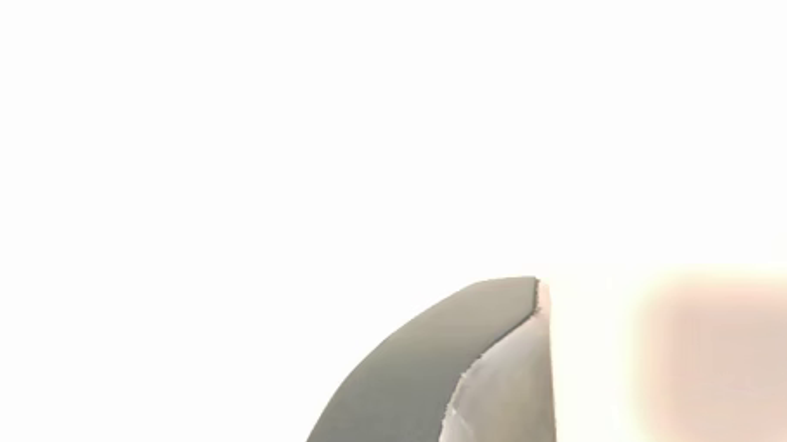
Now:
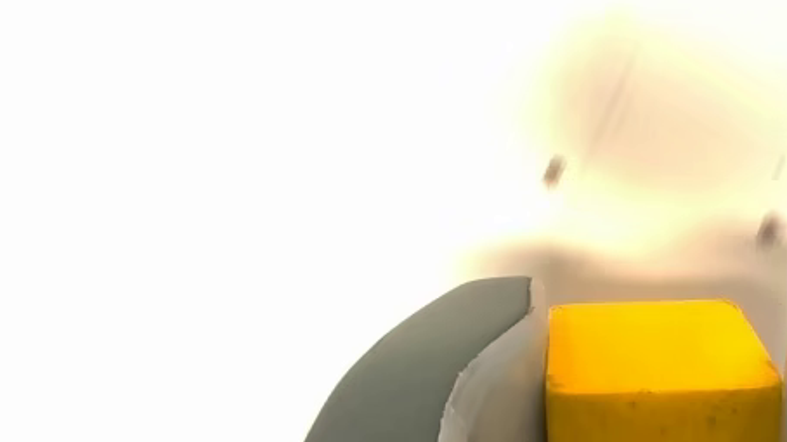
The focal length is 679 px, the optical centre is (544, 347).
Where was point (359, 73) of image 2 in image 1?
out of view
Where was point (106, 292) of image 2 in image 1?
out of view
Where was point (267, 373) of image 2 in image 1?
out of view
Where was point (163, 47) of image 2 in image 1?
out of view
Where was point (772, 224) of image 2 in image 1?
out of view
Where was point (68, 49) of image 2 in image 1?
out of view
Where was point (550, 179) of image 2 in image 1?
out of view
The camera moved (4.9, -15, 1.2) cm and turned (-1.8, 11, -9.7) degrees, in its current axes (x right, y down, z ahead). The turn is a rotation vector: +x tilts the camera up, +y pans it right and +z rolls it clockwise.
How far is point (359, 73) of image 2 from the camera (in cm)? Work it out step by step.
Same point in image 1: out of view, so can't triangulate
Depth by eye ≈ 15.8 cm
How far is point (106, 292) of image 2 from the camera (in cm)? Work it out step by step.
Same point in image 1: out of view, so can't triangulate
Depth by eye ≈ 18.0 cm
